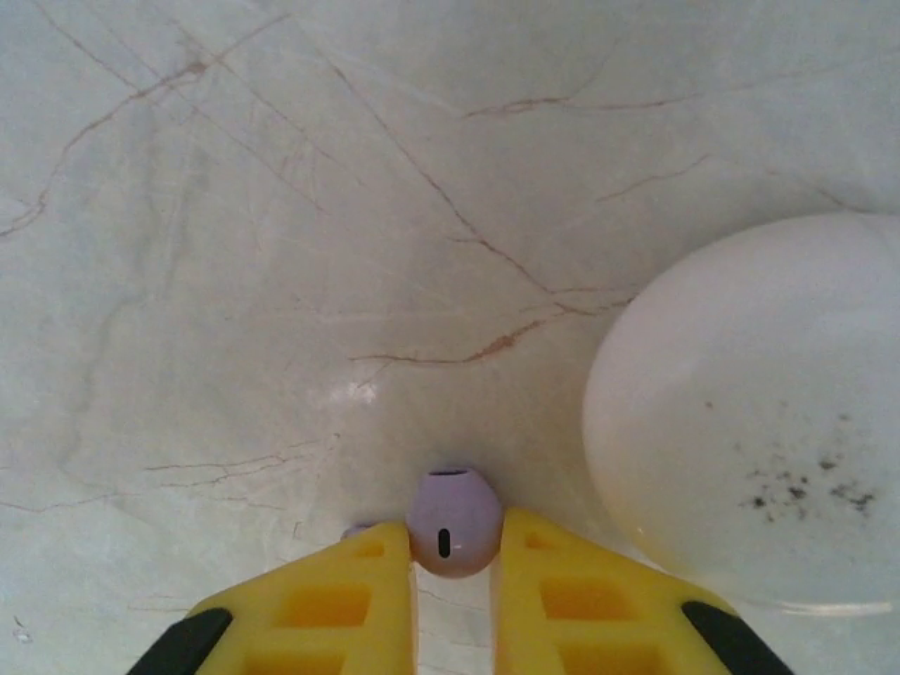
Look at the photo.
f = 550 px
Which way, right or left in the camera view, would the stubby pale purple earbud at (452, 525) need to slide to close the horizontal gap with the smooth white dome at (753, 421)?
right
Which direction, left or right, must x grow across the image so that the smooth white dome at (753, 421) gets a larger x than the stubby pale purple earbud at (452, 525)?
right
